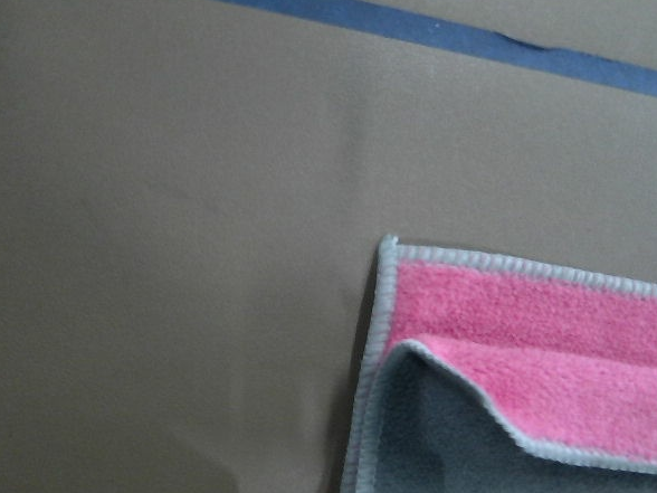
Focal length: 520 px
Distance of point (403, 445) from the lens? roughly 0.164 meters
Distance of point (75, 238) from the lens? roughly 0.148 meters
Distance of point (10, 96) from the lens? roughly 0.146 meters
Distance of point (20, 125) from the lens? roughly 0.146 meters
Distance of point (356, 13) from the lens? roughly 0.170 meters
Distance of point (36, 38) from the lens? roughly 0.148 meters
